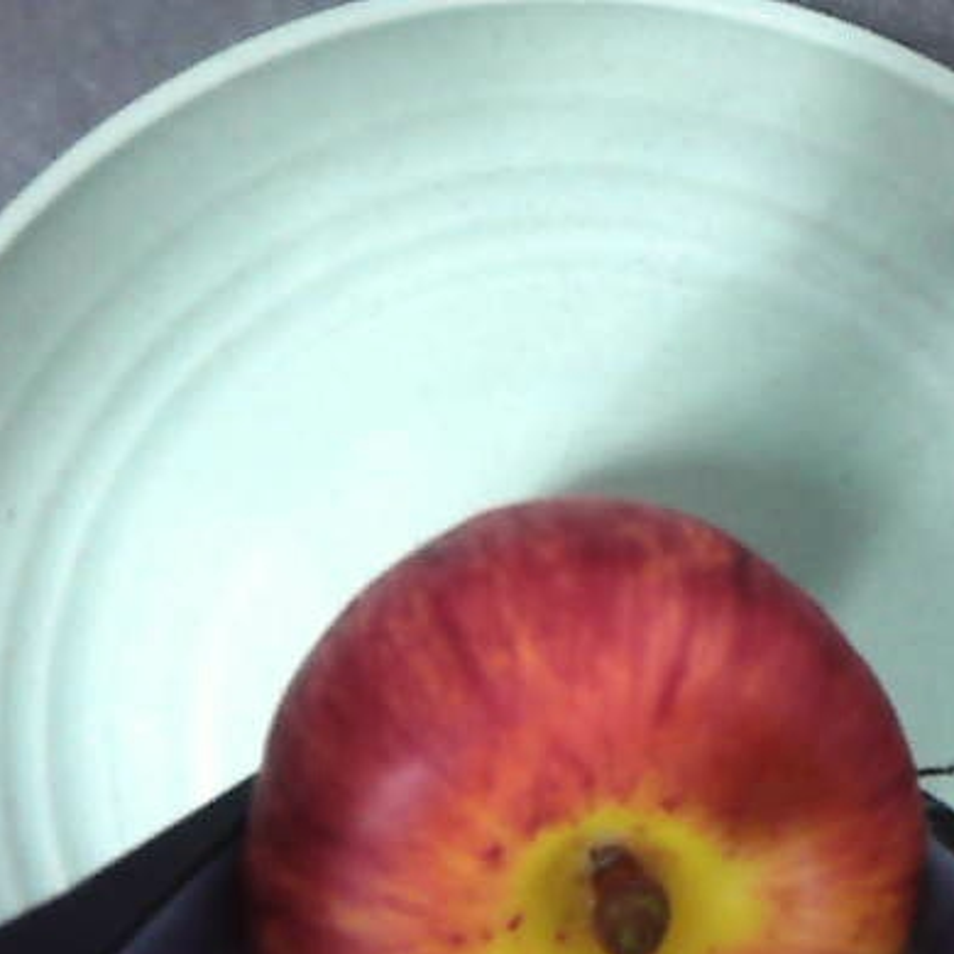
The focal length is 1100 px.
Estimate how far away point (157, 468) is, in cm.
15.3
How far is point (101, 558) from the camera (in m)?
0.153
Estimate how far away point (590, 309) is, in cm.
15.6
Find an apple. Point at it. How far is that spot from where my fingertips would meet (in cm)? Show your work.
Where the fingertips would meet: at (583, 796), depth: about 13.4 cm
Apple: at (590, 808), depth: about 9.6 cm
Forward = object depth - fingertip depth = 9.6 - 13.4 = -3.8 cm
Right of the fingertips: about 0.1 cm
Down from the fingertips: about -0.6 cm
Distance = sqrt(forward^2 + right^2 + down^2) = sqrt((-3.8)^2 + 0.1^2 + (-0.6)^2) = 3.8 cm
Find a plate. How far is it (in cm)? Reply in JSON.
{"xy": [421, 262], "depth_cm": 15.3}
